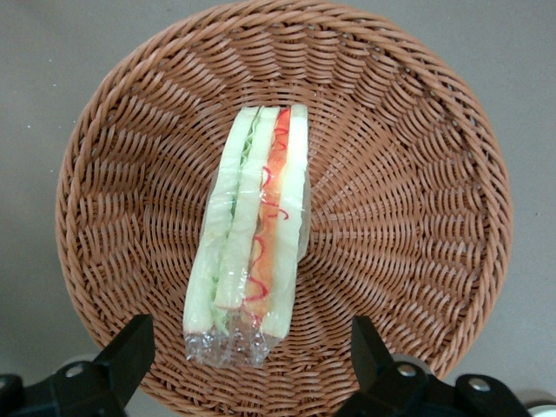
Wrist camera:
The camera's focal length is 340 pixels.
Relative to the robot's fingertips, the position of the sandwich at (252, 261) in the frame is higher.
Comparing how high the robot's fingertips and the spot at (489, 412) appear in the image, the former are higher.
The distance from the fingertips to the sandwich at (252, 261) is 30 mm.
